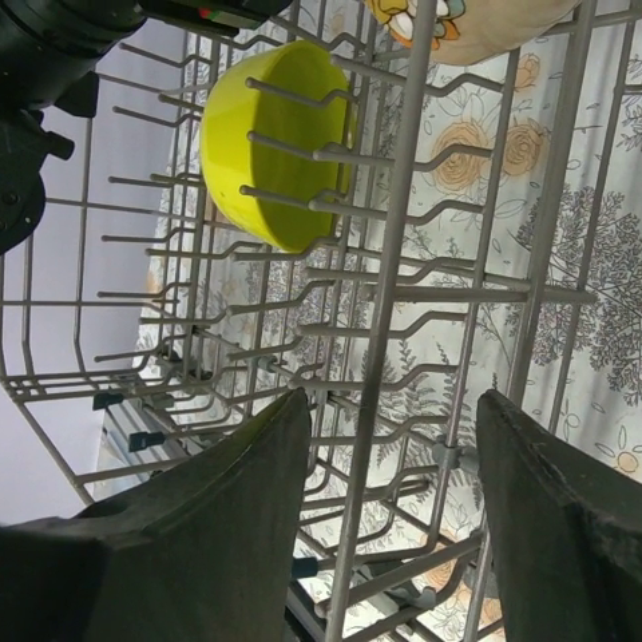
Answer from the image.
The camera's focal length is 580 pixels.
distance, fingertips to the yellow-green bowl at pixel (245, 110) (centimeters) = 18.4
